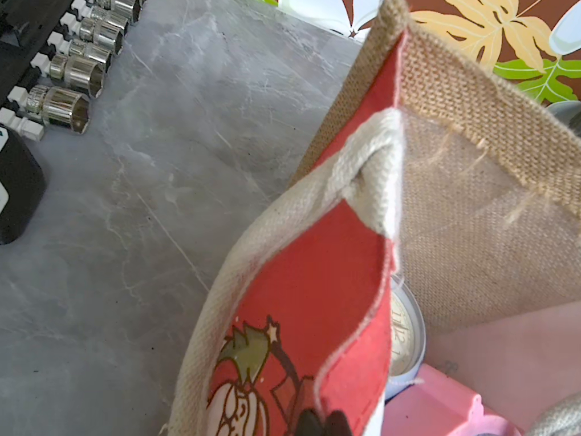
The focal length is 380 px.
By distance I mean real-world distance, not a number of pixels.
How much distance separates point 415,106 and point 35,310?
0.261 metres

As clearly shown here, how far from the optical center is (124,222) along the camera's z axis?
1.008 feet

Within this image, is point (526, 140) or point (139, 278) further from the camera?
point (139, 278)

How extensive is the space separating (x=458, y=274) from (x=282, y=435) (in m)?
0.179

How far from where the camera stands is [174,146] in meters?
0.352

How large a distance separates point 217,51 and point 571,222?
1.214ft

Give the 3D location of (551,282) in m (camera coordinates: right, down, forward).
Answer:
(0.141, 0.033, 0.195)

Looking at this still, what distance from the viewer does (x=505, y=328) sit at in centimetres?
23.5

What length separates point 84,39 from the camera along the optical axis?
0.351 meters

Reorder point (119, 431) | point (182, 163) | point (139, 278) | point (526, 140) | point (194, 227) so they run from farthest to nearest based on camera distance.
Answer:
point (182, 163)
point (194, 227)
point (139, 278)
point (119, 431)
point (526, 140)

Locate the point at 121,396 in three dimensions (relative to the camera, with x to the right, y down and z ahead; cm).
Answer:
(-10.8, 10.8, 25.8)

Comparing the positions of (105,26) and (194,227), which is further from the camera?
(105,26)

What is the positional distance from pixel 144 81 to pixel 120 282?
18.3 cm

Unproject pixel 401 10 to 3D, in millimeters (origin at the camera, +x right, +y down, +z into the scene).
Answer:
(35, -61, 119)

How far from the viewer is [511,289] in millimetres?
216

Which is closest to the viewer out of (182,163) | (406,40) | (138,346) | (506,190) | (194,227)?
(406,40)

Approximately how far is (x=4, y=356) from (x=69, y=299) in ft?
0.145

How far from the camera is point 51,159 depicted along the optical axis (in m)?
0.309

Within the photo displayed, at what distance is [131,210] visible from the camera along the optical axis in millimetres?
313

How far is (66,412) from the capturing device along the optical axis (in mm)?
246

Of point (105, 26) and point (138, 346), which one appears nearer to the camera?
point (138, 346)

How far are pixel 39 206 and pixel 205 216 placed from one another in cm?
11.6

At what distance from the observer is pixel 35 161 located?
293mm
